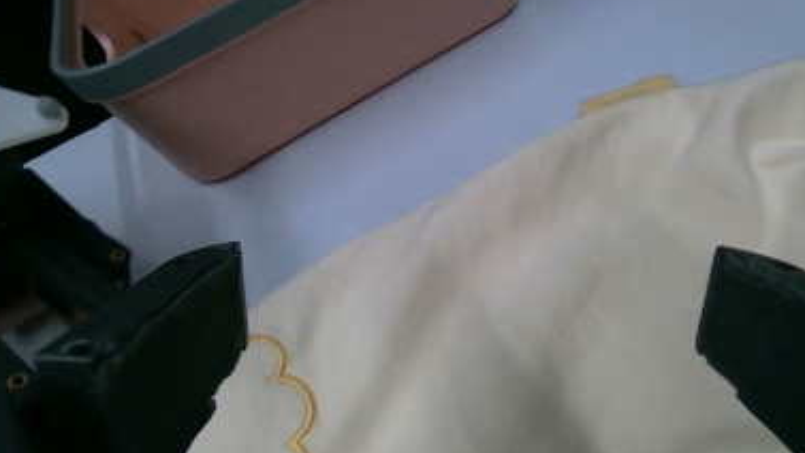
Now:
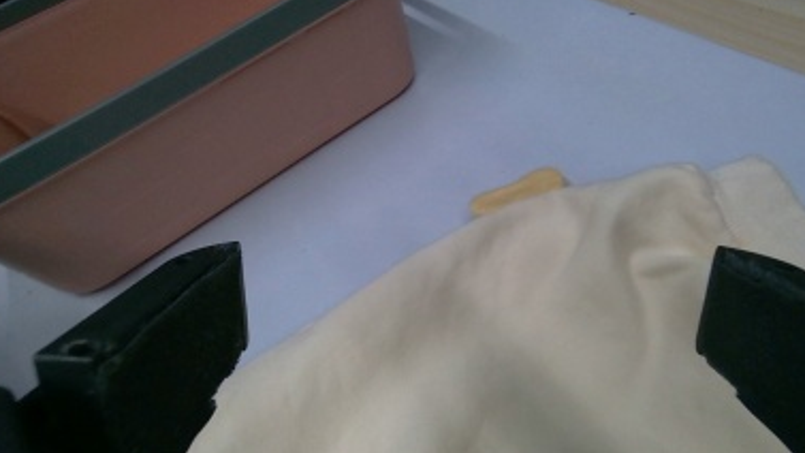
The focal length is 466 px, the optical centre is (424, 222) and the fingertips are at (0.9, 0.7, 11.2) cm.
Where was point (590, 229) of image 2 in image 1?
[710, 121]
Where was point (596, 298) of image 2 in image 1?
[712, 185]
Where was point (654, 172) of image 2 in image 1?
[784, 65]
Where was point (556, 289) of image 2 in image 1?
[669, 178]
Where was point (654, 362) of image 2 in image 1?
[771, 241]
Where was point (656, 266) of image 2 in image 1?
[778, 155]
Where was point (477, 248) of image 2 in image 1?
[590, 140]
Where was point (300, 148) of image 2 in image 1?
[409, 61]
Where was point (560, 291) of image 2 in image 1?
[674, 180]
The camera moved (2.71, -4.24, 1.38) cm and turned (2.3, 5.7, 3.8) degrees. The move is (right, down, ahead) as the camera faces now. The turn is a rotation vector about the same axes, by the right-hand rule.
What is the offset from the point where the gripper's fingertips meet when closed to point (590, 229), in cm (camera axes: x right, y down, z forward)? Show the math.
Match in image 1: (710, 121)
Lens distortion: small
With the camera's turn undone = (710, 121) rotated by (-2.3, -5.7, -3.8) degrees = (642, 129)
Shift in y = 129 - 229 = -100 px
Pixels from centre = 129 - 222 = -93 px
Depth = (focal length * move down - pixels from centre * move ahead) / shift = (466 * (-4.24) - (-93) * 1.38) / (-100) = (-1975.84 - (-128.34)) / (-100) = -1847.5 / (-100) = 18.5 cm
Right of the camera = (x - centre x) * depth / focal length = (590 - 424) * 18.5 / 466 = 6.6 cm
Down from the camera = (y - centre y) * depth / focal length = (229 - 222) * 18.5 / 466 = 0.3 cm
Offset = (right, down, depth) - fingertips = (6.6, 0.3, 18.5) - (0.9, 0.7, 11.2) = (5.7, -0.4, 7.3) cm
Would closing now pinch that exact spot? no
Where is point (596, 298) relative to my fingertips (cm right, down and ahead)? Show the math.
Match in image 1: (712, 185)
Lens distortion: small
With the camera's turn undone = (712, 185) rotated by (-2.3, -5.7, -3.8) degrees = (648, 189)
Shift in y = 189 - 298 = -109 px
Pixels from centre = 189 - 222 = -33 px
Depth = (focal length * move down - pixels from centre * move ahead) / shift = (466 * (-4.24) - (-33) * 1.38) / (-109) = (-1975.84 - (-45.54)) / (-109) = -1930.3 / (-109) = 17.7 cm
Right of the camera = (x - centre x) * depth / focal length = (596 - 424) * 17.7 / 466 = 6.5 cm
Down from the camera = (y - centre y) * depth / focal length = (298 - 222) * 17.7 / 466 = 2.9 cm
Offset = (right, down, depth) - fingertips = (6.5, 2.9, 17.7) - (0.9, 0.7, 11.2) = (5.6, 2.2, 6.5) cm
Would closing now pinch that exact spot? no
